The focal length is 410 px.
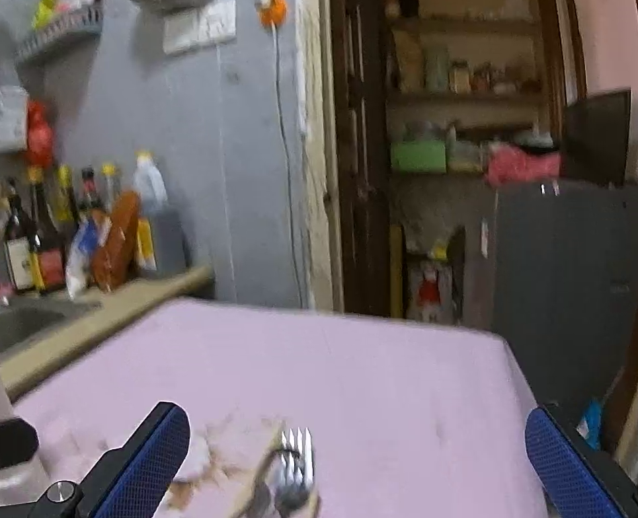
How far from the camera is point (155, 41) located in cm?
74.5

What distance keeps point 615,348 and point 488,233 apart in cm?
53.6

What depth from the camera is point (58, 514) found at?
5.4 centimetres

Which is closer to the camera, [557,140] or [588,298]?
[588,298]

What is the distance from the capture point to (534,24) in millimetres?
1507

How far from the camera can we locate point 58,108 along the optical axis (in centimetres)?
86.8

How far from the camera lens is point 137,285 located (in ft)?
2.430

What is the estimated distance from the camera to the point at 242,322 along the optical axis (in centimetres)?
50.8

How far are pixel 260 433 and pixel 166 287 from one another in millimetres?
479

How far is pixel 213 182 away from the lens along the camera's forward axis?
782 millimetres

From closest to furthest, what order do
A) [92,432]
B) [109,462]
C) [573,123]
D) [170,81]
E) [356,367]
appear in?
1. [109,462]
2. [92,432]
3. [356,367]
4. [170,81]
5. [573,123]

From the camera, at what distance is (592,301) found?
948 mm

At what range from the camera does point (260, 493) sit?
0.234 metres

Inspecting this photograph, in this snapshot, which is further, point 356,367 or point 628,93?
point 628,93

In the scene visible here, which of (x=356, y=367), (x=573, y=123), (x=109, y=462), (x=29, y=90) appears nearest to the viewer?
(x=109, y=462)

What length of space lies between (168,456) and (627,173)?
1281 mm

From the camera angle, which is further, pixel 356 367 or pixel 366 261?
pixel 366 261

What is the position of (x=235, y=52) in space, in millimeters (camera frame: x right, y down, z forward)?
(-166, -400, 705)

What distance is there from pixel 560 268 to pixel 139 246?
1021mm

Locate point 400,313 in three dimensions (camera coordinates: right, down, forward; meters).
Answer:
(0.367, 0.243, 1.789)

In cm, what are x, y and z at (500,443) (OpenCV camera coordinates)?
(13.1, 13.3, 25.3)

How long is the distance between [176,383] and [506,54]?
202.6 centimetres

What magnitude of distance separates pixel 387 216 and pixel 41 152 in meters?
1.215
